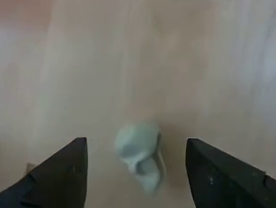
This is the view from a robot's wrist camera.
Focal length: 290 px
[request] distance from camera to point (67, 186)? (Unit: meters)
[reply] 0.073 m
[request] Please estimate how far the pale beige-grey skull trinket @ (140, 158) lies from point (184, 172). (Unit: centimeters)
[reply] 2.2 cm
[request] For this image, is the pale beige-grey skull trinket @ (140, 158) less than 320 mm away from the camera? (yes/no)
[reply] yes
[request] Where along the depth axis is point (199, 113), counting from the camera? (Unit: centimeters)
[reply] 13.5 cm
